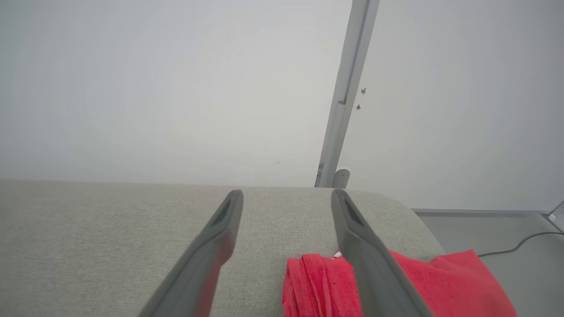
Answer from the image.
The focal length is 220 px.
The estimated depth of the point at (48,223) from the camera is 0.292 m.
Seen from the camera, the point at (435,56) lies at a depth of 0.540 m.
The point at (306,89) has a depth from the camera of 0.471 m.
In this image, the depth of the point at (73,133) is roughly 0.460 m.
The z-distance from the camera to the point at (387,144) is 0.672 m.
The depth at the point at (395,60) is 0.537 m.
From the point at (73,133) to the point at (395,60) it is 0.768 m.
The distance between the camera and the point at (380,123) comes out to 0.629 m.
